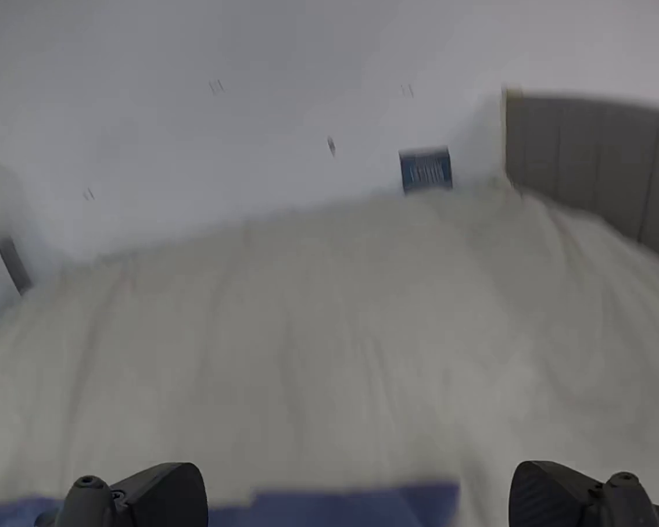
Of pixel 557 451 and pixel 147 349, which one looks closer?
pixel 557 451

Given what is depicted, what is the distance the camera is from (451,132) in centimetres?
105.3

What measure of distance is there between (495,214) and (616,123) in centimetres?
35.3

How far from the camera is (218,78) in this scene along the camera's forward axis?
974 mm

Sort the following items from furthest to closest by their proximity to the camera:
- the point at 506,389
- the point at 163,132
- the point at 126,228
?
the point at 126,228
the point at 163,132
the point at 506,389

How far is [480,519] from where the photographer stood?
19.5 centimetres

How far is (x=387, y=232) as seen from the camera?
73.2cm

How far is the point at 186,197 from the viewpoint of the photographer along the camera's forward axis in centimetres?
114.5

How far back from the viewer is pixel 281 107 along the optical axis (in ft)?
3.365

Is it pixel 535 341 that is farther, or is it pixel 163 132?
pixel 163 132

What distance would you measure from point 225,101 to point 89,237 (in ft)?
2.648

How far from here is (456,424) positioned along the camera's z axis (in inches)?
11.26

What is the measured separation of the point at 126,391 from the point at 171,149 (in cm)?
92.2

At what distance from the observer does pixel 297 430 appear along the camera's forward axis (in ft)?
1.053

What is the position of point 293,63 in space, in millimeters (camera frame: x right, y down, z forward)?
(-127, -656, 962)

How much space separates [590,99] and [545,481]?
2.629 feet

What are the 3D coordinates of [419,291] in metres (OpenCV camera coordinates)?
(0.138, 0.041, 0.493)

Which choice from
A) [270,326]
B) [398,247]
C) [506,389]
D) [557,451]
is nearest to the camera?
[557,451]

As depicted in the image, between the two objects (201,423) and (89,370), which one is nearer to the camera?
(201,423)

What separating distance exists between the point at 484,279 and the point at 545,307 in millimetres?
111

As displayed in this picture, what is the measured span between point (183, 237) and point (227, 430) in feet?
3.342

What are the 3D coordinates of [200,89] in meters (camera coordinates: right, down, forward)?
(-0.442, -0.599, 0.986)

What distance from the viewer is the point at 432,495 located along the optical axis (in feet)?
0.720
